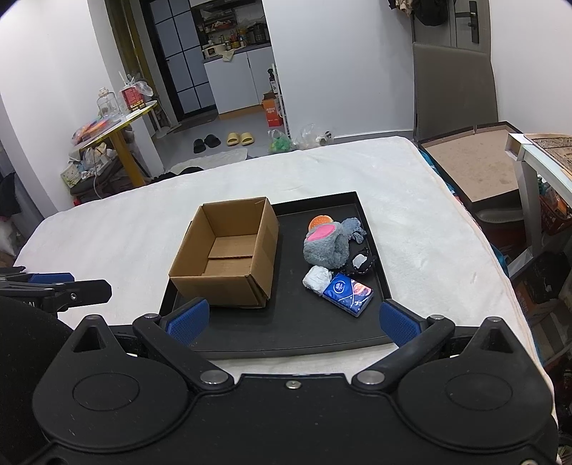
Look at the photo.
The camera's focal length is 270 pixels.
Tell me by how much the surface at 238,85 is farther from the camera than the blue tissue pack located at 349,293. Approximately 210.2cm.
Estimate depth: the black tray located at 293,333. Approximately 42.7cm.
Checking: how far is the black tray located at 293,333 from the yellow-legged table located at 118,140? Approximately 141.0cm.
How far does the camera sit from the white-covered bed located at 411,200? Approximately 60.2cm.
